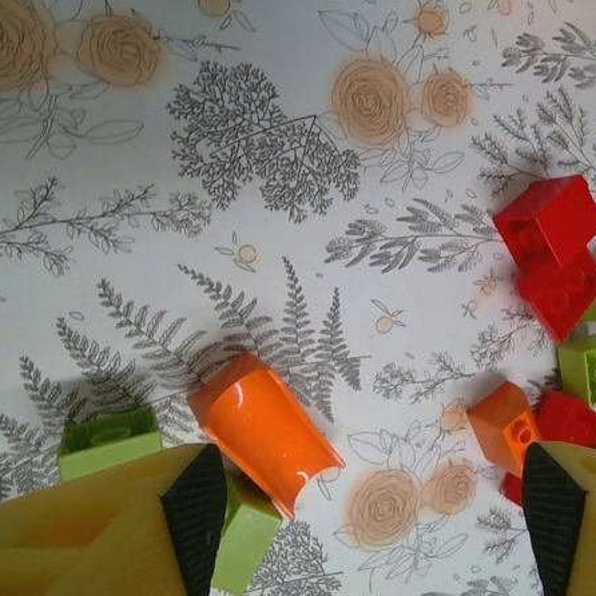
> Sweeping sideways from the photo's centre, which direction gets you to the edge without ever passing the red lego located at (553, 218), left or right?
Left
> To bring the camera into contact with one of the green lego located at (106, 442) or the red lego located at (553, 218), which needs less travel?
The green lego
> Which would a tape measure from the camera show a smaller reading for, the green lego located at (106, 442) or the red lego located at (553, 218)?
The green lego
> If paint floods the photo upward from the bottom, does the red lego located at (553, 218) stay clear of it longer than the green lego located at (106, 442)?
Yes
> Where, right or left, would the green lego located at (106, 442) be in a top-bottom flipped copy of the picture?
Left
